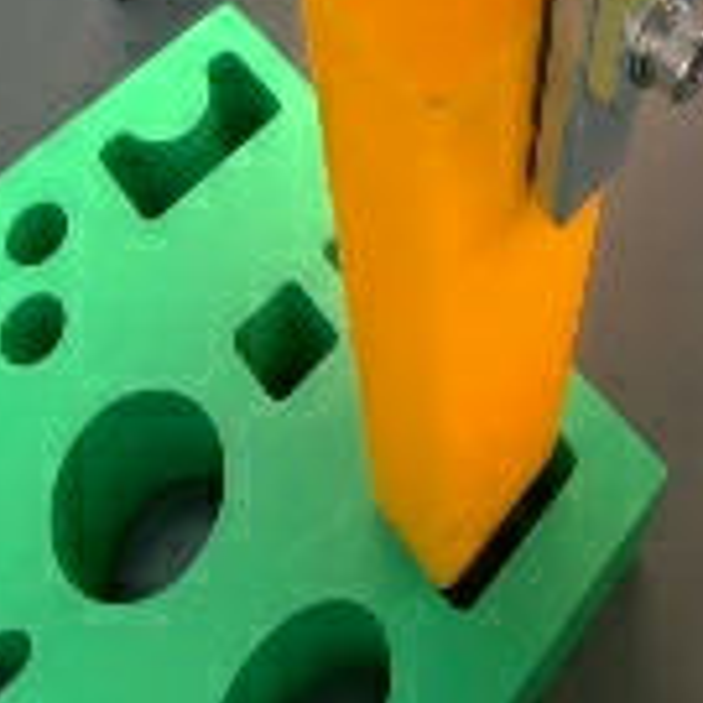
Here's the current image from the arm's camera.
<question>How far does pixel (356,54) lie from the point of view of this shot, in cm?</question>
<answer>11.8 cm.</answer>
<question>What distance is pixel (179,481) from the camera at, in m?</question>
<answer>0.306 m.</answer>
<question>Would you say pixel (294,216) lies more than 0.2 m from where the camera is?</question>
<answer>Yep.</answer>
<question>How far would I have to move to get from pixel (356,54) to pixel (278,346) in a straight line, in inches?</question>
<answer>7.3 in.</answer>
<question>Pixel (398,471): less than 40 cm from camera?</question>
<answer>Yep.</answer>
